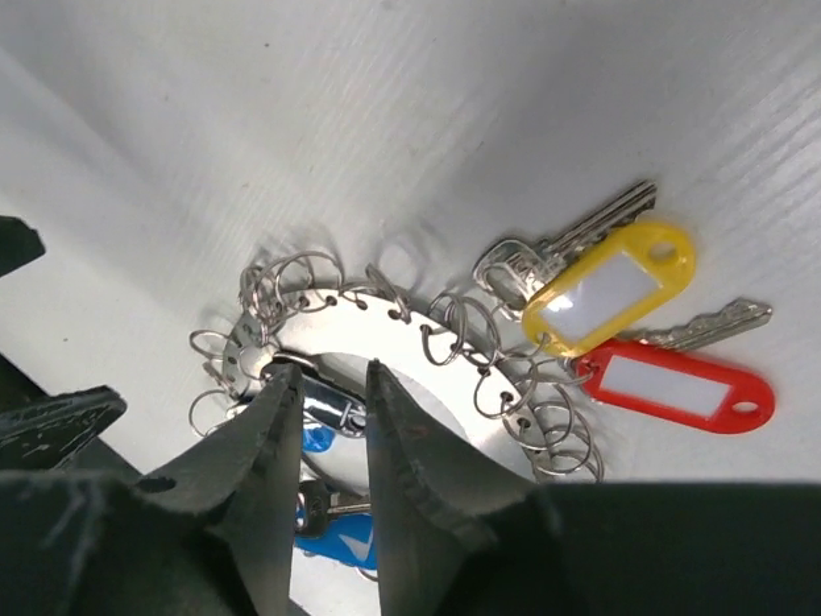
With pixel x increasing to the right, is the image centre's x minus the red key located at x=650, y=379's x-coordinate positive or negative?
negative
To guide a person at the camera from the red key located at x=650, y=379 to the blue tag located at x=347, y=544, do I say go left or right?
left
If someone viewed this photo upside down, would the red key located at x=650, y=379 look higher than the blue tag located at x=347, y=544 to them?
no
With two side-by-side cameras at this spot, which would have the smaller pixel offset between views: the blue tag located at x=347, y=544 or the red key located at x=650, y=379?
the blue tag
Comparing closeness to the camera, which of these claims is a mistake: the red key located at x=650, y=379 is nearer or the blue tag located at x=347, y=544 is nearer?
the blue tag is nearer
